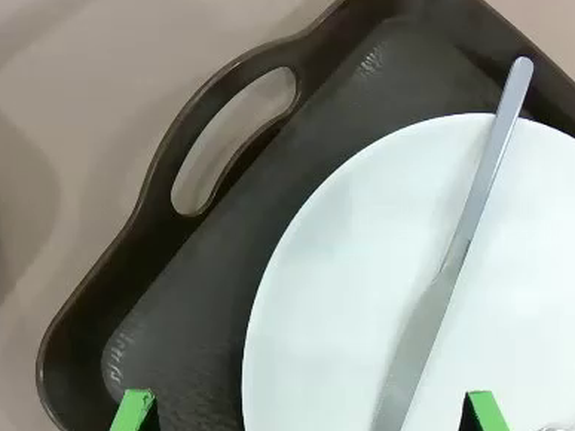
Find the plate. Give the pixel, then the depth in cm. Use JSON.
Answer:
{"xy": [548, 318], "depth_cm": 24.8}

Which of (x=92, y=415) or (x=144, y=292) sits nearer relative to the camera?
(x=92, y=415)

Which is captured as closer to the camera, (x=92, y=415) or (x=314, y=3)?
(x=92, y=415)

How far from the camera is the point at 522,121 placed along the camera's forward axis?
254 mm

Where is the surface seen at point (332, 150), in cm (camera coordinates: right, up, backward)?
(2.2, 3.2, -26.3)

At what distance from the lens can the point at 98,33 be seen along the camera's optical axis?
261mm

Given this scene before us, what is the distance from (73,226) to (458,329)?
0.187 m

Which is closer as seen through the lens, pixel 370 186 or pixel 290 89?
pixel 370 186

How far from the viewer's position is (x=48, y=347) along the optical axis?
20.1cm

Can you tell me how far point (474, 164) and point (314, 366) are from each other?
0.122 metres

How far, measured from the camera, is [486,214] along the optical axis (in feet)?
0.825

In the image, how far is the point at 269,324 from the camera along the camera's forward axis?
22.0 cm

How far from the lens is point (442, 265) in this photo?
244 mm

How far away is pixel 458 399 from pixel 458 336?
30 mm

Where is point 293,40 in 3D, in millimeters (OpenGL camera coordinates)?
(2, 81, -243)

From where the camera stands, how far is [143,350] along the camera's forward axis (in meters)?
0.230

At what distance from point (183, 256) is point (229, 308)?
31 mm

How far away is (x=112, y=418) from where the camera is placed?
21.5cm
